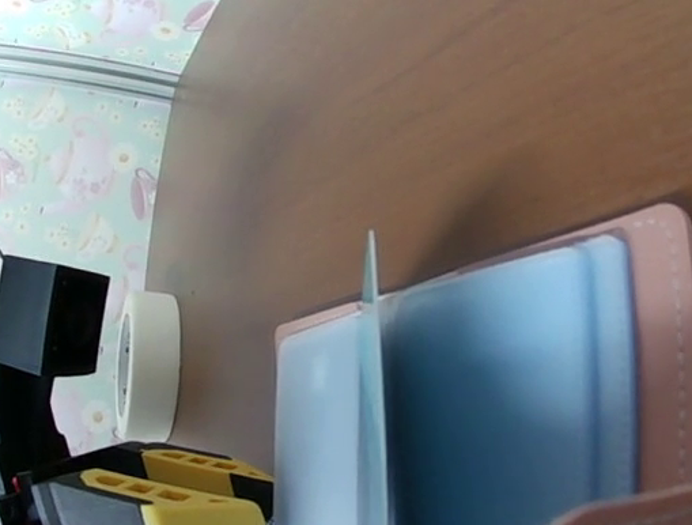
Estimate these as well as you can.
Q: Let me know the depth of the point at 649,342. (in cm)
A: The camera is 8.0 cm from the point at 649,342.
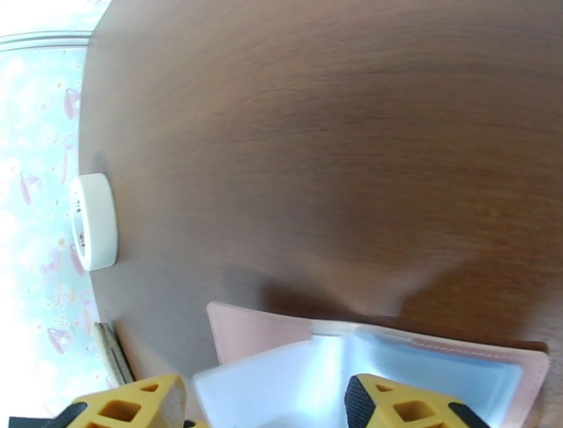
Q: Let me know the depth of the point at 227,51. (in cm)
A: The camera is 13.6 cm from the point at 227,51.
